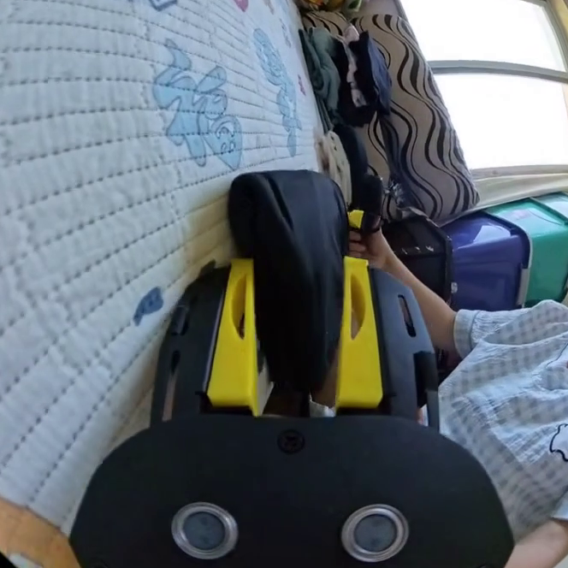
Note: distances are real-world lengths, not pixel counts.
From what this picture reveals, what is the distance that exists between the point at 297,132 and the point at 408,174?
3.696 ft

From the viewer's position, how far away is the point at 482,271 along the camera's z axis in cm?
94.1

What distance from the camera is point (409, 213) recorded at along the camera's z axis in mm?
1308

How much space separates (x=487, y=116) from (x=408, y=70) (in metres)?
1.155

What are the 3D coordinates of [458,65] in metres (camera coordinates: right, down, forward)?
(1.473, -1.791, 1.118)

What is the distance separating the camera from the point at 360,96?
80.5cm

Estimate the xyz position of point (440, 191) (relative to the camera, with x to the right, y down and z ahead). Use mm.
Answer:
(937, -531, 1173)

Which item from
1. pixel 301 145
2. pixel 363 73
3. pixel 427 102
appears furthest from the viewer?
pixel 427 102

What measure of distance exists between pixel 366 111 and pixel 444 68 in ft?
4.413

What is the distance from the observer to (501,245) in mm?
900

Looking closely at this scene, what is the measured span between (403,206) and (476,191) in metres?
0.521

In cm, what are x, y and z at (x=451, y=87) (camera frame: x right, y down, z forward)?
(143.6, -164.1, 129.0)

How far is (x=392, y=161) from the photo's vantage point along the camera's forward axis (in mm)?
1225

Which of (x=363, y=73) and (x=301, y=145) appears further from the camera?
(x=363, y=73)

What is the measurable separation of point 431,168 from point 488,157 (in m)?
1.088

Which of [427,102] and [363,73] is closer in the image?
[363,73]

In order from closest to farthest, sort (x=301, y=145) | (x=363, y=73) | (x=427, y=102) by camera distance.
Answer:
(x=301, y=145)
(x=363, y=73)
(x=427, y=102)

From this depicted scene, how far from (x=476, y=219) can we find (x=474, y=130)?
1.048 metres

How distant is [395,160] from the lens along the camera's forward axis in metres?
1.210

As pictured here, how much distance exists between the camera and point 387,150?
3.911 ft

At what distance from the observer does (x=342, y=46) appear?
70.3cm

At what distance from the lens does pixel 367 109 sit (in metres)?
0.896
